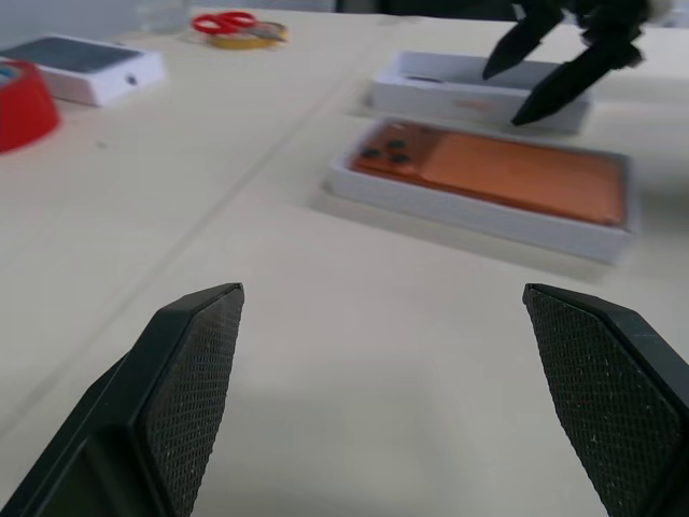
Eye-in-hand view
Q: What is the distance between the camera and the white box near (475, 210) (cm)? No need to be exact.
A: 24
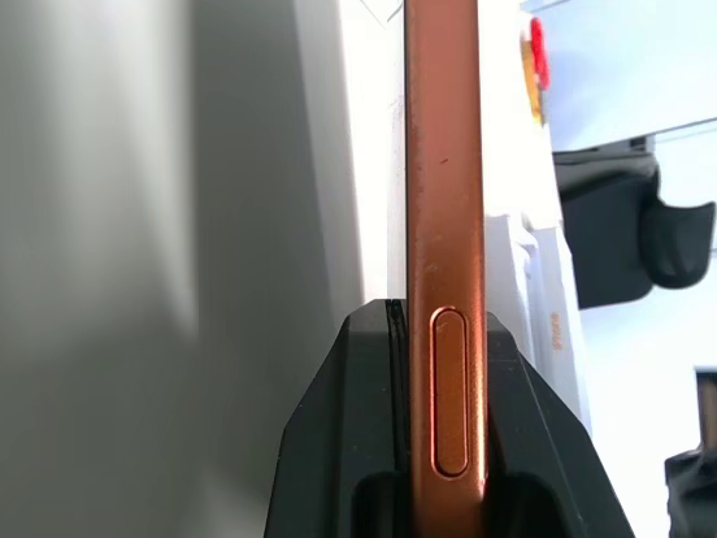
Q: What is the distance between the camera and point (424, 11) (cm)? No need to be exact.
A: 7
